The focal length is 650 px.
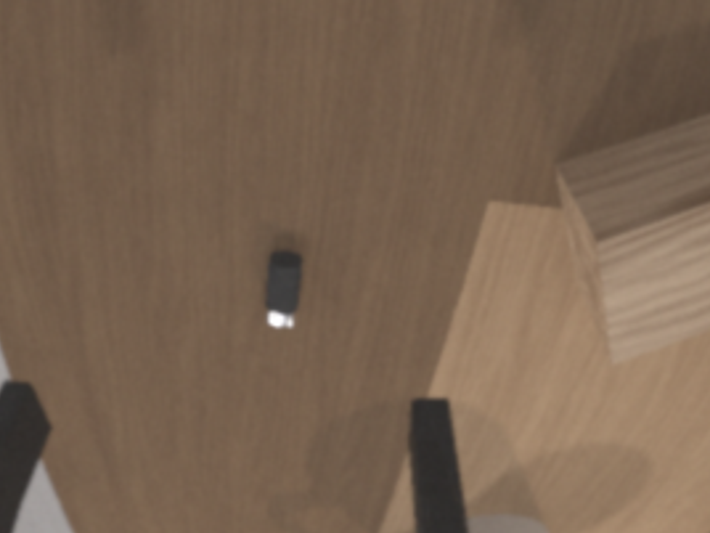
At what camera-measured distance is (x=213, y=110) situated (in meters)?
0.17

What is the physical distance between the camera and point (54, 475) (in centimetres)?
28.3

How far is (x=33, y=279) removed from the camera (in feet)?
0.68

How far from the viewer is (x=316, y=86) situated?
16.4 centimetres

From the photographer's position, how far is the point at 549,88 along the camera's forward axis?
0.17m

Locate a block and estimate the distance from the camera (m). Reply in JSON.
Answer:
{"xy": [698, 224], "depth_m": 0.147}

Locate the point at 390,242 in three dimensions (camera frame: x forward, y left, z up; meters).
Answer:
(0.196, -0.011, 0.007)

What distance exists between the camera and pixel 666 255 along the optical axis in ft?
0.50

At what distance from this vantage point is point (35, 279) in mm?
206

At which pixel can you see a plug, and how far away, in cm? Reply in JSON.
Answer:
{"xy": [282, 287], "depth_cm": 19.5}

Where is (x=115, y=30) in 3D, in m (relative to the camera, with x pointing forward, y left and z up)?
(0.153, 0.063, 0.059)

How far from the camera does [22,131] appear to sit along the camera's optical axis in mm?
171

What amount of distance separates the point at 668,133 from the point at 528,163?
0.142 ft
